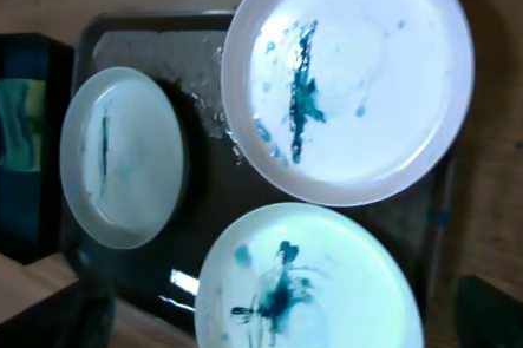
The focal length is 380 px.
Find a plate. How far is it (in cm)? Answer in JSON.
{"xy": [348, 56], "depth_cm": 28.4}
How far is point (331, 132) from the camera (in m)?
0.297
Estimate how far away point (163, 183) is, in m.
0.379
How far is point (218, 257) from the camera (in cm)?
33.4
